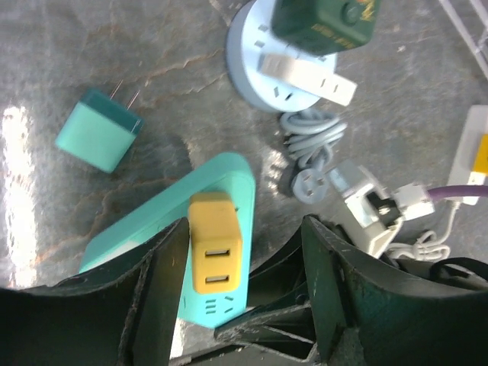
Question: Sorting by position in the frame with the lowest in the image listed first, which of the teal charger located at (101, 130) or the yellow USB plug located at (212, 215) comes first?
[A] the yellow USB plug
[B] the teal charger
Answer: A

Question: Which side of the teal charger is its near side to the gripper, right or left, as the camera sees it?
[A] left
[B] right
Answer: B

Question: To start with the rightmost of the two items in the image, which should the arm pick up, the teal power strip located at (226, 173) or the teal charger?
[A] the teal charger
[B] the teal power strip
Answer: B

